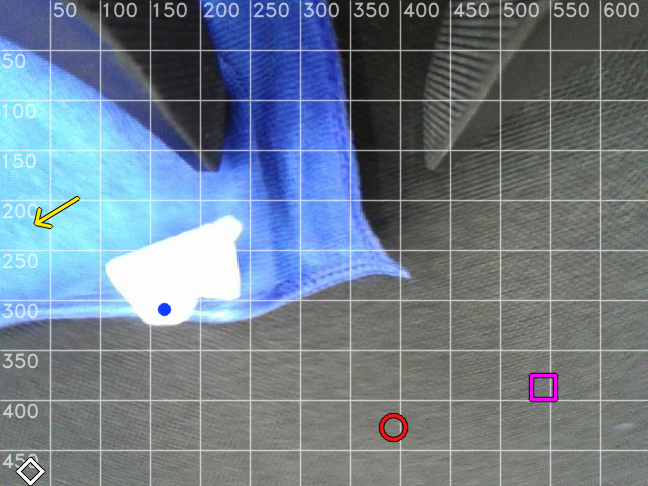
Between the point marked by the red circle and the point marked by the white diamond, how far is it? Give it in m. 0.118
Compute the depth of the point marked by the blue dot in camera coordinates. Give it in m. 0.153
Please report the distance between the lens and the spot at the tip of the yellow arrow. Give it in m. 0.151
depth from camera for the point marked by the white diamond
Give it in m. 0.200
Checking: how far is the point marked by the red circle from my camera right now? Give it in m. 0.186
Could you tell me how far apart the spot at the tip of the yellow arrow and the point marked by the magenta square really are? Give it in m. 0.143
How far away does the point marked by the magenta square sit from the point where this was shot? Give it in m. 0.178
